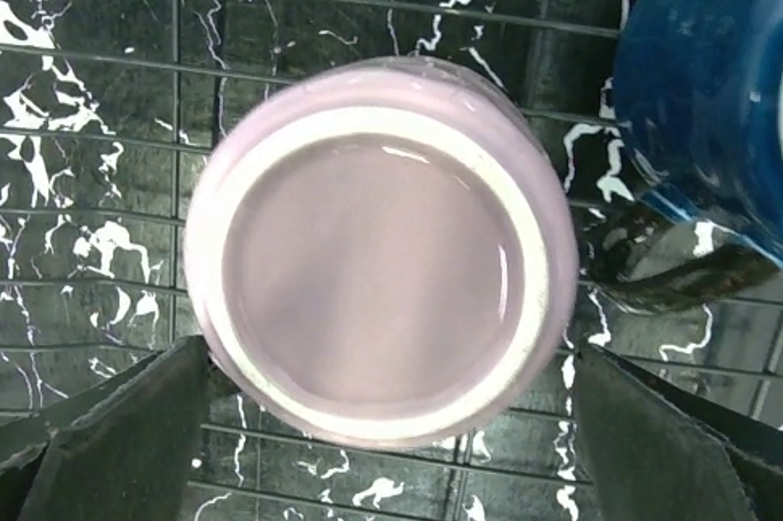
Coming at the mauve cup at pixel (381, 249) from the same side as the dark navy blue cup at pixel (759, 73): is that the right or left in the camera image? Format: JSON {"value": "right"}
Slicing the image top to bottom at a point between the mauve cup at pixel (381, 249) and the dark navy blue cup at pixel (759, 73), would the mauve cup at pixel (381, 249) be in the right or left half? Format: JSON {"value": "left"}
